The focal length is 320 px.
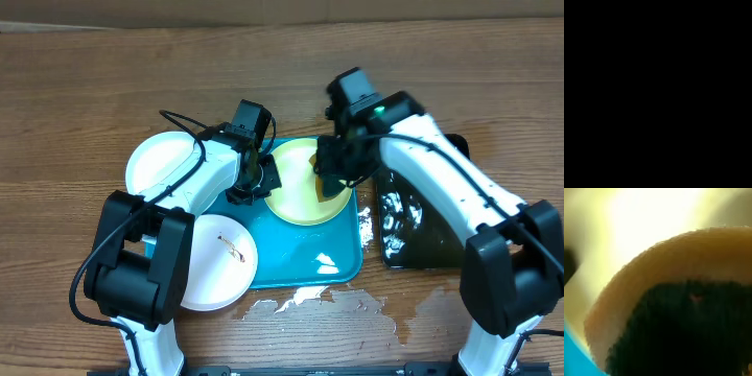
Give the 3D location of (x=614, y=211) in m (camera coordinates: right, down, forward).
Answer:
(-0.025, -0.042, 0.192)

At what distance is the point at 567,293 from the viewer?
0.211 m

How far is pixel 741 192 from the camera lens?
156mm

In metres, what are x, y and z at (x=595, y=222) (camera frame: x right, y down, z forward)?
(-0.037, -0.036, 0.199)

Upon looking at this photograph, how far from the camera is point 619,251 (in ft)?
0.657

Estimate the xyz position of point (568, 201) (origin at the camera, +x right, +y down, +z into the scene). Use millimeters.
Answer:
(-52, -48, 193)

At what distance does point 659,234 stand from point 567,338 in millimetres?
113

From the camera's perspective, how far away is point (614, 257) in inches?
7.99

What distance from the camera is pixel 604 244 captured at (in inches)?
7.98

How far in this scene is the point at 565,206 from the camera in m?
0.194

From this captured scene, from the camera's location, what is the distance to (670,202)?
17.5 centimetres

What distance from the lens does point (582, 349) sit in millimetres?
244

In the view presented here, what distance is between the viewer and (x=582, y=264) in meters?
0.212
